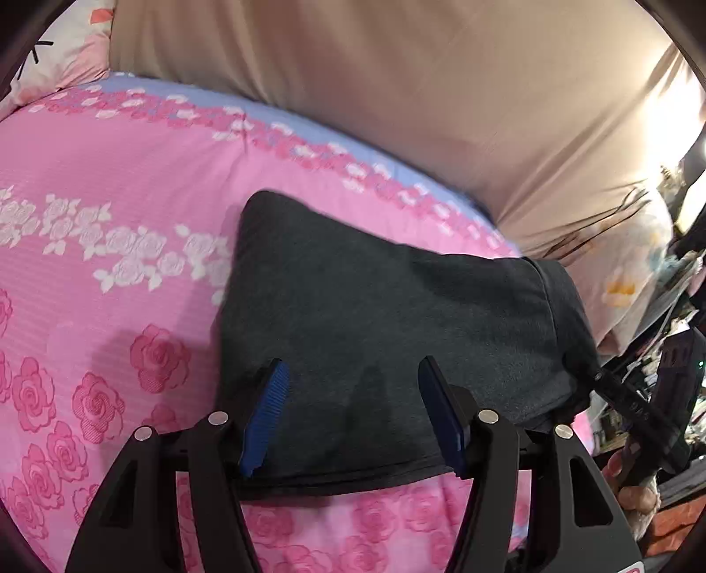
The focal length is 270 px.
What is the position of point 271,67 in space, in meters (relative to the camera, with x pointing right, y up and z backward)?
(-0.143, 0.393, -0.330)

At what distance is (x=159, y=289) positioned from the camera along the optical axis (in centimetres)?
14.0

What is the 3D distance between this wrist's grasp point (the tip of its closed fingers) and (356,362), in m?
0.026

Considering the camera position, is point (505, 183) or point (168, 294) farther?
point (505, 183)

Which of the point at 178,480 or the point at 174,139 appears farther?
the point at 174,139

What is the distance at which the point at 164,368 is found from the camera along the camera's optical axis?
0.118 metres

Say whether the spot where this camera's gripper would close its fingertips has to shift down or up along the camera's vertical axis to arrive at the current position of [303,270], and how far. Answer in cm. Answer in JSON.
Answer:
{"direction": "up", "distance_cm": 5.2}

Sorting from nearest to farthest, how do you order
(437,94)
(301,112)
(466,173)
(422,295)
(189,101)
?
(422,295) < (189,101) < (437,94) < (301,112) < (466,173)

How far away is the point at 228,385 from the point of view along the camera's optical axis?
4.88 inches

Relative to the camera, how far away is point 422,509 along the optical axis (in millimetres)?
139

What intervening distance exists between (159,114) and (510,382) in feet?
1.640

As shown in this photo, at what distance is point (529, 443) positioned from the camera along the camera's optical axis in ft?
0.210

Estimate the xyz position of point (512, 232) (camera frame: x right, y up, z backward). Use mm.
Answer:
(440, 176, -659)

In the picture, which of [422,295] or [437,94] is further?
[437,94]

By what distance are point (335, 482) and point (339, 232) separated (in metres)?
0.174

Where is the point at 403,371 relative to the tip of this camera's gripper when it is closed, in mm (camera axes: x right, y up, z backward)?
(30, -12, -31)

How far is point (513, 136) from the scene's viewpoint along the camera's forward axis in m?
0.420

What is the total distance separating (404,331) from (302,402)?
83mm

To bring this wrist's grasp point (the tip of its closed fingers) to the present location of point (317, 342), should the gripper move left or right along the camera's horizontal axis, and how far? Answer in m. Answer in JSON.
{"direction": "left", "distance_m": 0.022}

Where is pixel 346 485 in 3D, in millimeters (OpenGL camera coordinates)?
(-4, -96, -114)

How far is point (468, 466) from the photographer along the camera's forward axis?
6.2 centimetres

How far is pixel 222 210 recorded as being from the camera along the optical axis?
20.8 cm

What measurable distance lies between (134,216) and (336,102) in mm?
395

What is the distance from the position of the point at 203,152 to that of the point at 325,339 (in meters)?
0.253

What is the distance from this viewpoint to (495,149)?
0.458m

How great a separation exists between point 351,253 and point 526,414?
184 mm

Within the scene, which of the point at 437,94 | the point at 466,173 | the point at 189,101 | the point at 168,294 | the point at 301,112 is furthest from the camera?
the point at 466,173
